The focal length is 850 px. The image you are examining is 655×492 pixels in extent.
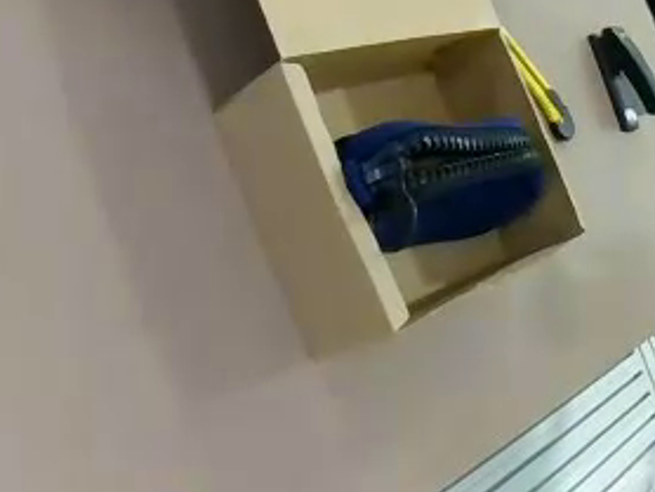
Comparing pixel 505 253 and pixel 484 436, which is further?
pixel 505 253

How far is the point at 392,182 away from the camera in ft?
1.74

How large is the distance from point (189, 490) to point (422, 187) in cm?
23.8

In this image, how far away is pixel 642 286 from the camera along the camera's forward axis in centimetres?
85.2

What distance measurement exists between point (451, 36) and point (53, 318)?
1.182 ft

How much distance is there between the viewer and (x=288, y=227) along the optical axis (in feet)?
1.81

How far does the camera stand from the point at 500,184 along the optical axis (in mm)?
622

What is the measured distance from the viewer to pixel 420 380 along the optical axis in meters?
0.63

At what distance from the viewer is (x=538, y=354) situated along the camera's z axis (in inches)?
28.24

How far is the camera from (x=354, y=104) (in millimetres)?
663

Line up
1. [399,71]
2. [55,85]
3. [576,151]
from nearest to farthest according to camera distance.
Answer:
[55,85]
[399,71]
[576,151]

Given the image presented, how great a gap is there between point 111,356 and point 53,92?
164mm

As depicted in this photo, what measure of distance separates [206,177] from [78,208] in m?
0.10

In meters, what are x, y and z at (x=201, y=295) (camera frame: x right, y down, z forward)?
(-0.080, 0.031, 0.536)

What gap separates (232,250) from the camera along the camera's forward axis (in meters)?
0.56

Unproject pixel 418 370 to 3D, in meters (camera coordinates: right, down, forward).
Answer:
(0.067, 0.093, 0.629)

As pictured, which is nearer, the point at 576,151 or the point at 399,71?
the point at 399,71

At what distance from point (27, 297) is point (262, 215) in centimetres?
17.0

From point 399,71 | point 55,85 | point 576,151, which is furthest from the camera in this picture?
point 576,151

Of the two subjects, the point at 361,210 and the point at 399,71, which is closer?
the point at 361,210

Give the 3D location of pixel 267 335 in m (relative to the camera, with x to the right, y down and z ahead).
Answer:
(-0.040, 0.058, 0.557)

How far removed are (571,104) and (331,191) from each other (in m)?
0.45

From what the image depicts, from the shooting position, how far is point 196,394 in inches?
20.21
